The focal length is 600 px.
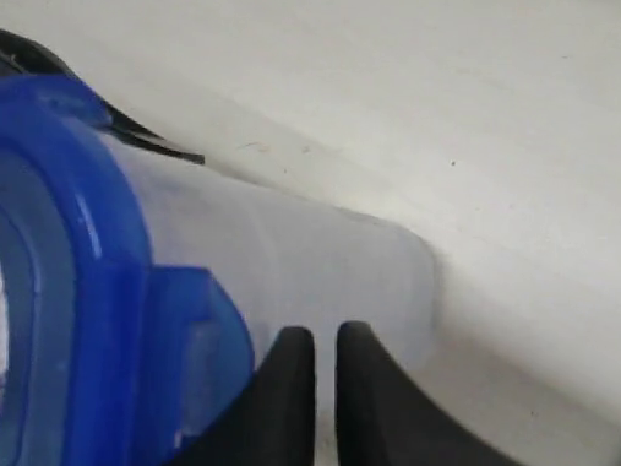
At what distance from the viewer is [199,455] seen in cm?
7.0

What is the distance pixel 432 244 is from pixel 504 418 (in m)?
0.071

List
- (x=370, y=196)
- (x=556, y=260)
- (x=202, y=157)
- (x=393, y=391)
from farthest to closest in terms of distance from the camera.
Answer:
(x=202, y=157) > (x=370, y=196) > (x=556, y=260) > (x=393, y=391)

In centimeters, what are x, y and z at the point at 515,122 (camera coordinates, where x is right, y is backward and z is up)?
(8.1, -24.1, 4.4)

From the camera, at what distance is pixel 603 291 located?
221 mm

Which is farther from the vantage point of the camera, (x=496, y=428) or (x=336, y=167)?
(x=336, y=167)

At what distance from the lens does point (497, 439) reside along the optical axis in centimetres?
22.8

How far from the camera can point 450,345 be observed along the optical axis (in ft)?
0.784

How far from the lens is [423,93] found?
257 millimetres

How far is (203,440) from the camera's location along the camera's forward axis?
7.5 centimetres

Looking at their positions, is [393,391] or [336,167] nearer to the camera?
[393,391]

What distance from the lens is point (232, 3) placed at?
0.987 ft

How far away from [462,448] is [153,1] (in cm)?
30.6

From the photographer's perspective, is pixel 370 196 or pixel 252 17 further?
pixel 252 17

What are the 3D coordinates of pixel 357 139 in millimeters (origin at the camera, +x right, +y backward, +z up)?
(20, -266, 41)

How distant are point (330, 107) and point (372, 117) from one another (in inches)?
0.84

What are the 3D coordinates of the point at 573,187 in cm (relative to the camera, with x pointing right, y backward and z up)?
(9.9, -22.9, 1.7)

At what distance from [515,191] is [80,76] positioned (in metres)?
0.238

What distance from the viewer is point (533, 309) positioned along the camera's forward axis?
0.752 feet

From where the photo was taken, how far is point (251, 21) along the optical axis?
11.61 inches

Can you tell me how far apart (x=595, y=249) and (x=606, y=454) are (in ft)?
0.235

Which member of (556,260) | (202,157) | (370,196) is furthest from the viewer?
(202,157)

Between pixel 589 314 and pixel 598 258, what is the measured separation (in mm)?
21
